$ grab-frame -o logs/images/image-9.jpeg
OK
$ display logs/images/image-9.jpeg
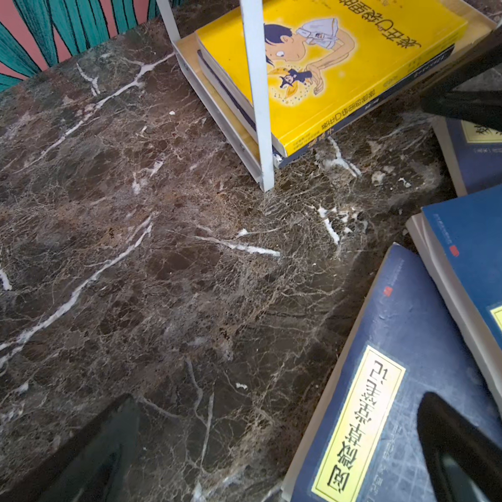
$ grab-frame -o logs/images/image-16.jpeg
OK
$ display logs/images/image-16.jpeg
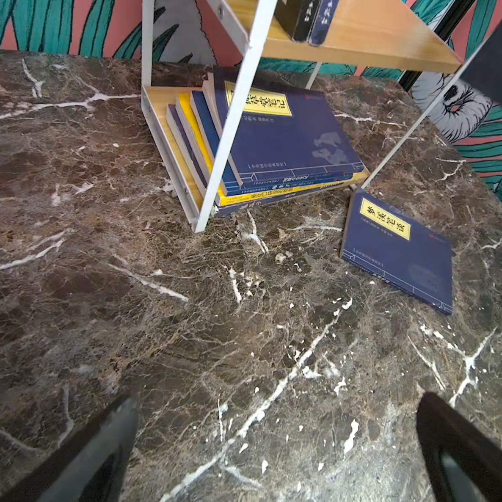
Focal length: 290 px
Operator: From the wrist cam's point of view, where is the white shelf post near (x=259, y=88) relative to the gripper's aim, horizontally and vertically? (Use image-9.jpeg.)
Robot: left by 0.007 metres / up by 0.090 metres
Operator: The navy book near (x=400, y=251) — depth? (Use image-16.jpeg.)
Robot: 0.435 metres
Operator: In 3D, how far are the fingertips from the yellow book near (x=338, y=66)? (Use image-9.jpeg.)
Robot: 0.261 metres
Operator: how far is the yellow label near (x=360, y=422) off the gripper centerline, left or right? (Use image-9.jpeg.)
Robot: right by 0.060 metres
